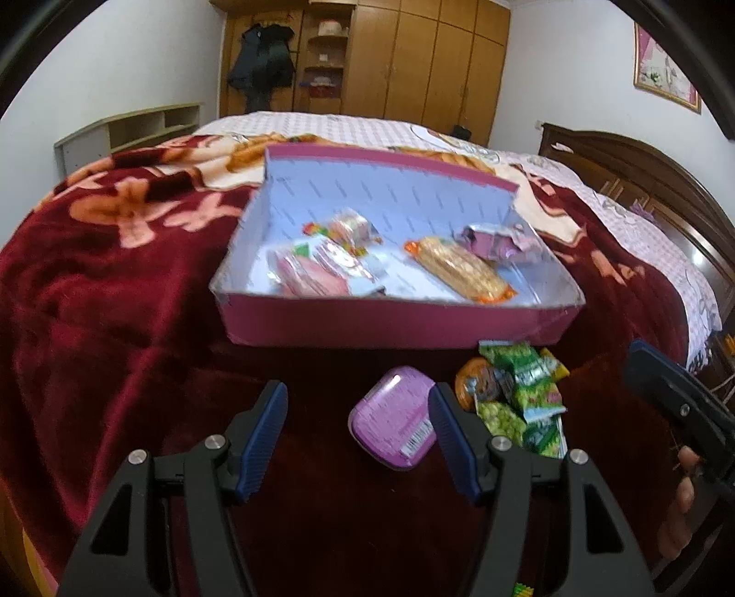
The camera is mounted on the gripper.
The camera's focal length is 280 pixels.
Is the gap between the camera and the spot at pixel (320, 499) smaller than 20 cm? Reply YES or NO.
YES.

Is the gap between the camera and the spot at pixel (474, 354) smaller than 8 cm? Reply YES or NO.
NO.

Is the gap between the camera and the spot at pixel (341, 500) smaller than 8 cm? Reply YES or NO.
NO.

